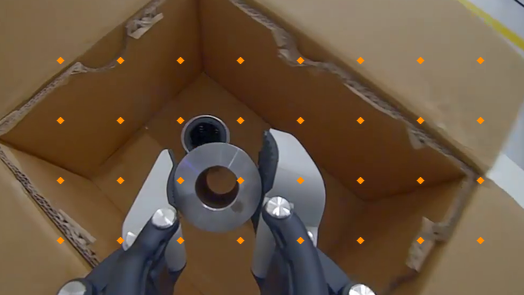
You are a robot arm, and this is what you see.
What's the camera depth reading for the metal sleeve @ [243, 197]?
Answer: Roughly 9.9 centimetres from the viewpoint.
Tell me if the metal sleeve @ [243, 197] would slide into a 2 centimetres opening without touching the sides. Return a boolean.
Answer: False
